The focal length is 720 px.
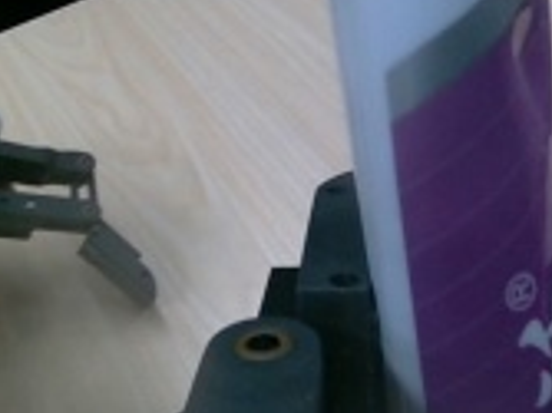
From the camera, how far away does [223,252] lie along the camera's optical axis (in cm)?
35.2

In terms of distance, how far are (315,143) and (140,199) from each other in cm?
9.8

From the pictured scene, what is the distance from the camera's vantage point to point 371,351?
77 millimetres

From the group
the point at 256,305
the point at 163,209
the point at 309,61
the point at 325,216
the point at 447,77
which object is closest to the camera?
the point at 447,77

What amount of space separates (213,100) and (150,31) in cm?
11.8

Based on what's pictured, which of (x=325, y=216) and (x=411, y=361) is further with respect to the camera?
(x=325, y=216)

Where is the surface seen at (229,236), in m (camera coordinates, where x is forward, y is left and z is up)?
(0.359, 0.021, -0.014)

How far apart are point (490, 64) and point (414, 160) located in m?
0.01

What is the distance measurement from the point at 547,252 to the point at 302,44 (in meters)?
0.42

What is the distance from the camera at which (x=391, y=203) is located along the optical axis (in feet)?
0.21

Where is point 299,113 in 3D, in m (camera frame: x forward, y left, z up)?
(0.419, -0.015, 0.054)

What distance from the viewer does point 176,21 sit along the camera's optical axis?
1.763 ft

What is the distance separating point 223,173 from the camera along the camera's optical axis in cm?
39.5

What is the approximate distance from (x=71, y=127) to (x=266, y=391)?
16.72 inches

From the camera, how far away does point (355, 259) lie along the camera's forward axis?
0.08 m

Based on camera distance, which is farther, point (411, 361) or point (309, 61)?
point (309, 61)

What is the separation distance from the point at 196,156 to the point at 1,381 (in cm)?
15.1

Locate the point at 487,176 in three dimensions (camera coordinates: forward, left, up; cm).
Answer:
(6.2, -1.9, 0.3)

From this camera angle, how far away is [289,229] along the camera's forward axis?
352 millimetres

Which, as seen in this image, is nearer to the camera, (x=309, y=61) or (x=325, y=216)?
(x=325, y=216)

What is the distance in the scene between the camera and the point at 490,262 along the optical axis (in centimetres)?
6.6

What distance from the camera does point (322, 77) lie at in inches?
17.32

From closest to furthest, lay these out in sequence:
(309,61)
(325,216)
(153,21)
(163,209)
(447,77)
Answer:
1. (447,77)
2. (325,216)
3. (163,209)
4. (309,61)
5. (153,21)
